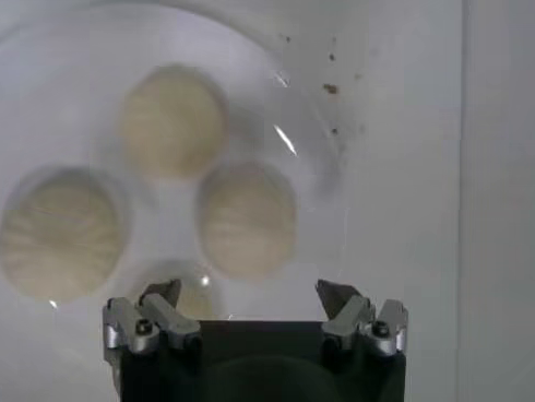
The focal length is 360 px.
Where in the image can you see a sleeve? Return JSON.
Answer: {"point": null}
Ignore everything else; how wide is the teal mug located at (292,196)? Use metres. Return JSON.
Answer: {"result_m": null}
